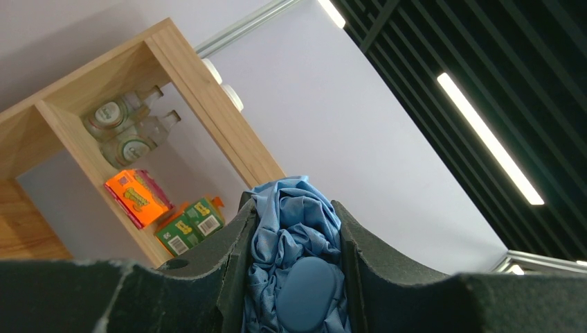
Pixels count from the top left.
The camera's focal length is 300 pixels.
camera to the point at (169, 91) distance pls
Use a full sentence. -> Measured from the camera, the point at (169, 91) is 744 millimetres away.
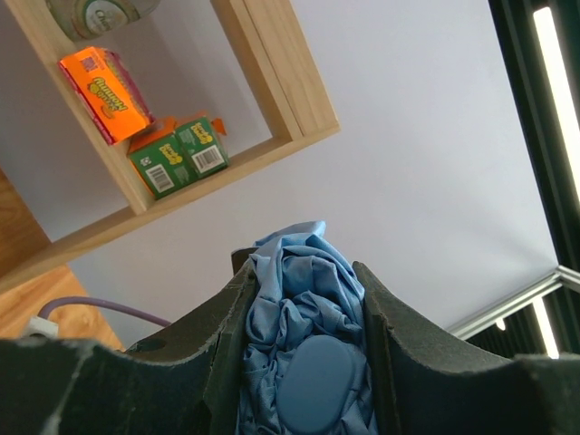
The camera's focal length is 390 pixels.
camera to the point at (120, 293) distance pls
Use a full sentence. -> Measured from the camera, the point at (120, 293) is 764 millimetres away.
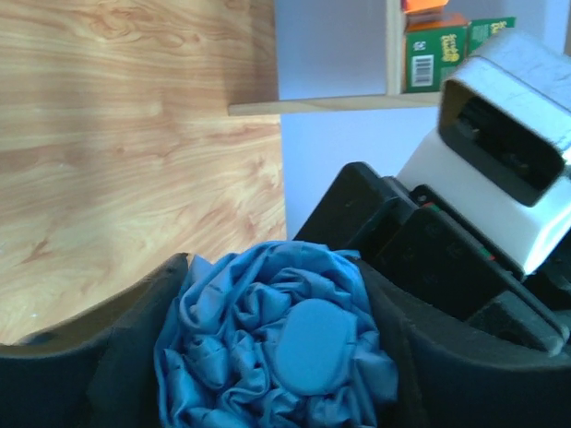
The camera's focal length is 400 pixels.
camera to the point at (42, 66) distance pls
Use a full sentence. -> Measured from the camera, the point at (42, 66) is 264 millimetres away.
